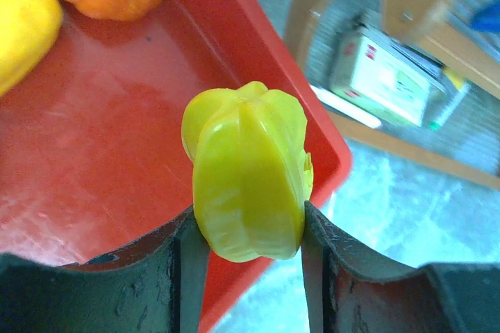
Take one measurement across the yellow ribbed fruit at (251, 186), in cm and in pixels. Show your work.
Actual span ≈ 6.7 cm
Opposite edges: (238, 88), (261, 256)
Span in the image = √((261 − 238)² + (256 − 88)²) = 170 px
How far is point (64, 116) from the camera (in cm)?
22.2
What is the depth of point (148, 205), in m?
0.257
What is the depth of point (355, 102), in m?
0.314
